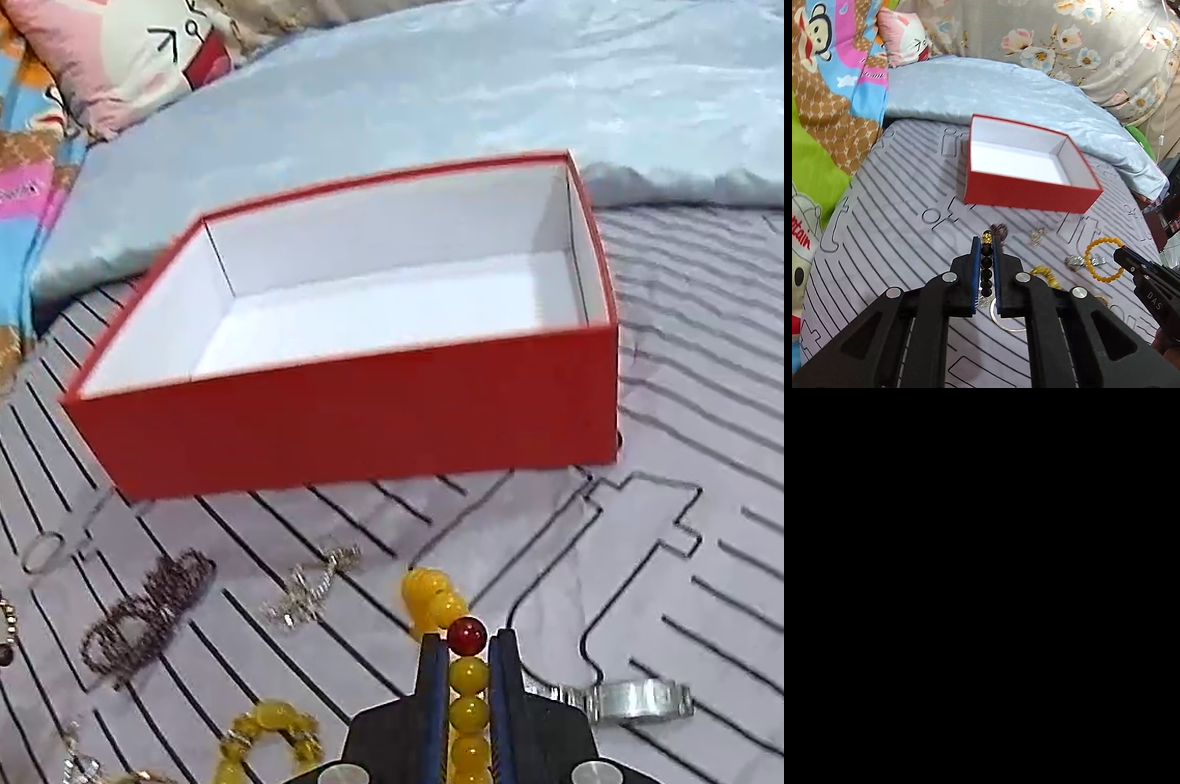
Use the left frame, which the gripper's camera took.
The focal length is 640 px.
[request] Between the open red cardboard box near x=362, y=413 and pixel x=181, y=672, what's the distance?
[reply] Taking depth into account, the open red cardboard box near x=362, y=413 and pixel x=181, y=672 are 12.0cm apart.
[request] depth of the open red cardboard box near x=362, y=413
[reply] The open red cardboard box near x=362, y=413 lies at roughly 24.1cm from the camera.
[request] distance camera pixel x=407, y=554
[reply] Pixel x=407, y=554 has a depth from the camera of 23.3cm.
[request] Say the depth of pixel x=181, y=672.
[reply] The camera sees pixel x=181, y=672 at a depth of 21.7cm.
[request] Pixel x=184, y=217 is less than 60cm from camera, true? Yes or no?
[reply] Yes
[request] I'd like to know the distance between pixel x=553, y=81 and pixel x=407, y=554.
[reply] From pixel x=553, y=81 to pixel x=407, y=554 it is 53.5cm.
